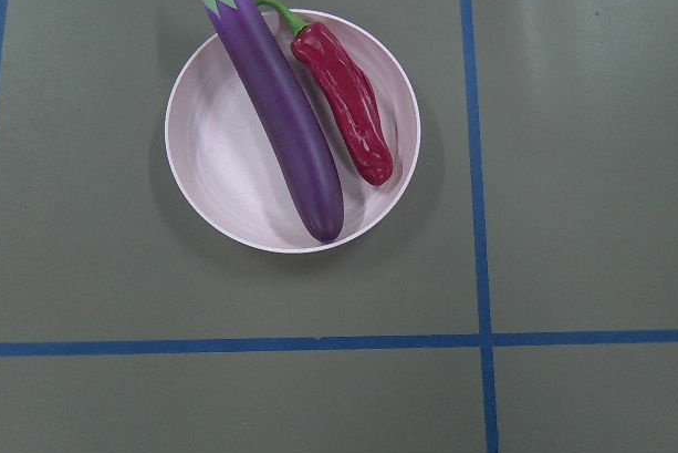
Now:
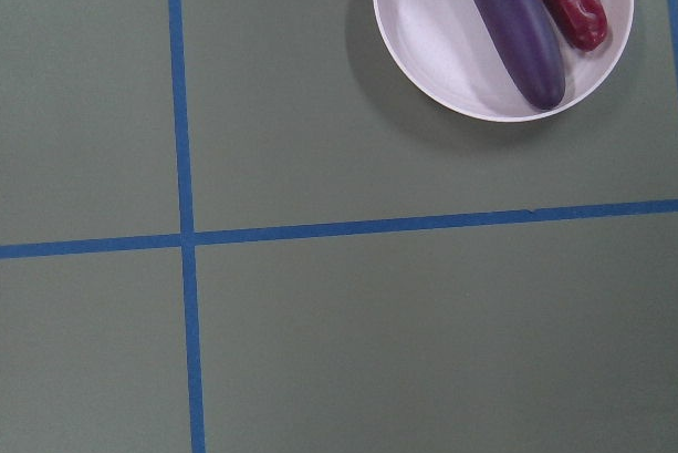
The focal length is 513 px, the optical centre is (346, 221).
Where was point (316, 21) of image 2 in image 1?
[123, 140]
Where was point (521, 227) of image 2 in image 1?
[307, 355]
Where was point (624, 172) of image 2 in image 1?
[415, 303]
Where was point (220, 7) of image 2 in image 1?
[31, 121]
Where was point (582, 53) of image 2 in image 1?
[373, 186]
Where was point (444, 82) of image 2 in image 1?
[238, 206]
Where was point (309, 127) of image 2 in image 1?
[102, 243]
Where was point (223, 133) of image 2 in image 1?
[16, 244]
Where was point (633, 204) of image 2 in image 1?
[422, 336]
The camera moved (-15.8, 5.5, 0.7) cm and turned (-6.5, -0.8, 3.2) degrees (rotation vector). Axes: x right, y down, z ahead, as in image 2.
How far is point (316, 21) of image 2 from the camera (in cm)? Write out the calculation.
Match in image 1: (123, 140)
Lens distortion: small
Corrected for the turn = (123, 140) rotated by (6.5, 0.8, -3.2) degrees = (121, 92)
Parallax in x = 121 - 316 = -195 px
Pixels from centre = 121 - 346 = -225 px
Depth = (focal length × move right - pixels from centre × move ahead) / parallax = (513 × (-15.8) - (-225) × 0.7) / (-195) = (-8105.4 - (-157.5)) / (-195) = -7947.9 / (-195) = 40.8 cm
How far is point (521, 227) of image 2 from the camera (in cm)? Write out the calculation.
Match in image 1: (307, 355)
Lens distortion: small
Corrected for the turn = (307, 355) rotated by (6.5, 0.8, -3.2) degrees = (321, 296)
Parallax in x = 321 - 521 = -200 px
Pixels from centre = 321 - 346 = -25 px
Depth = (focal length × move right - pixels from centre × move ahead) / parallax = (513 × (-15.8) - (-25) × 0.7) / (-200) = (-8105.4 - (-17.5)) / (-200) = -8087.9 / (-200) = 40.4 cm
